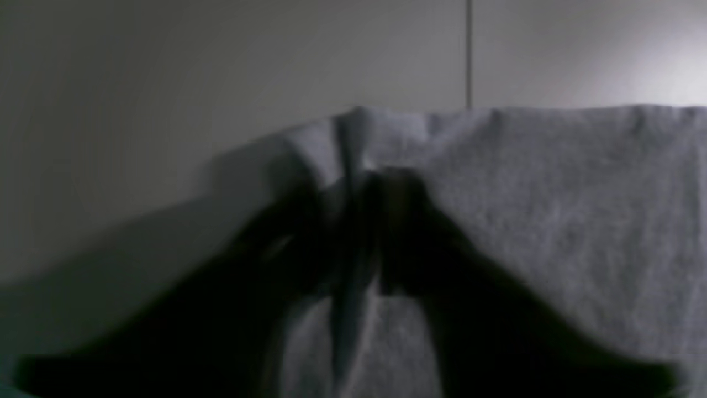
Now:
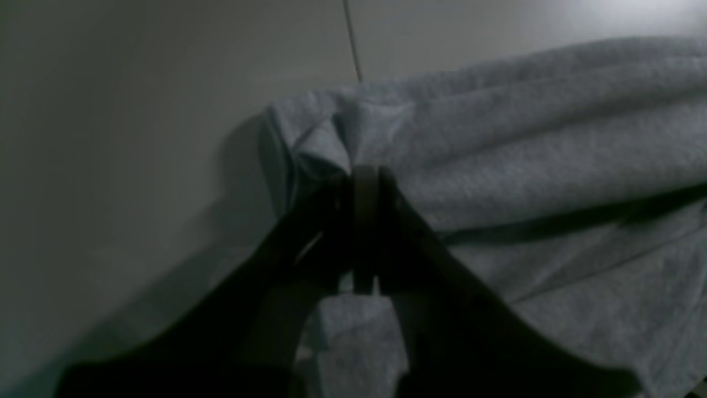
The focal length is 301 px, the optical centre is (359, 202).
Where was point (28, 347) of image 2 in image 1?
out of view
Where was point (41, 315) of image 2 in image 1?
out of view
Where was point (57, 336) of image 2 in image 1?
out of view
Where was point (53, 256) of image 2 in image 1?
out of view
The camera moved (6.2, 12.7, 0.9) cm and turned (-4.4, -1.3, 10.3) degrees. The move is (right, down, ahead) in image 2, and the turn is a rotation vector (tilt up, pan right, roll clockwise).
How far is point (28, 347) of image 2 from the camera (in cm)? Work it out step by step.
Same point in image 1: out of view, so can't triangulate
Depth ≈ 12.9 cm
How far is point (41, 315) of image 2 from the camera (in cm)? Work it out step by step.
Same point in image 1: out of view, so can't triangulate
Depth ≈ 12.7 cm
